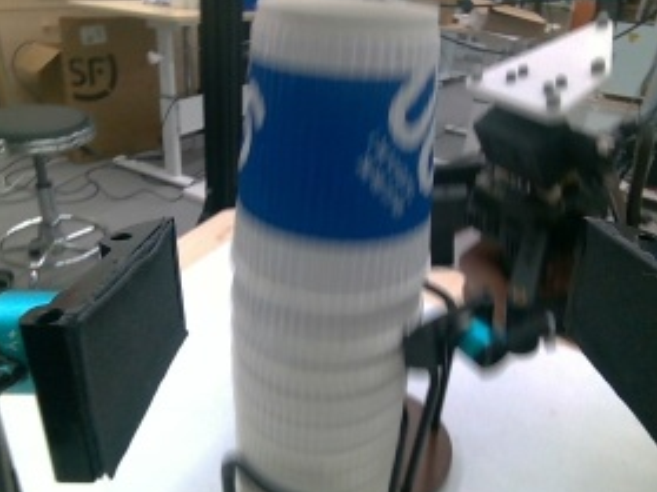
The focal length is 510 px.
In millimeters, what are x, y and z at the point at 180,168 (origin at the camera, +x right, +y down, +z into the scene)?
(-670, -352, 2306)

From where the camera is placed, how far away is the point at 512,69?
0.222 meters

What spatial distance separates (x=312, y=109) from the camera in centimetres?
14.9

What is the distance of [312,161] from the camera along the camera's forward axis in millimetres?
154

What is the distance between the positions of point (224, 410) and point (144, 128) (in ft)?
8.033

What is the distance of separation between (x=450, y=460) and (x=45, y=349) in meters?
0.366

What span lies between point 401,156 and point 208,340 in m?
0.375

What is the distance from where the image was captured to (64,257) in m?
1.571

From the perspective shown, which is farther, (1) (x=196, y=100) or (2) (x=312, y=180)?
(1) (x=196, y=100)

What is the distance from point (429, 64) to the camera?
0.512 feet

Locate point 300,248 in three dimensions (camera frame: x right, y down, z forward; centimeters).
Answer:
(-0.9, 0.1, 16.7)

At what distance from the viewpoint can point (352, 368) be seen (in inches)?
7.37

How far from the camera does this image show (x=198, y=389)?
43.1 centimetres

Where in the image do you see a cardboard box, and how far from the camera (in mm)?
(95, 71), 2326 mm

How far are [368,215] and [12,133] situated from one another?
4.627 feet

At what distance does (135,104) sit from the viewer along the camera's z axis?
2504 mm

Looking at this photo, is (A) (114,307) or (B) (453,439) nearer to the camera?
(A) (114,307)

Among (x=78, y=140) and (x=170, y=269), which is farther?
(x=78, y=140)
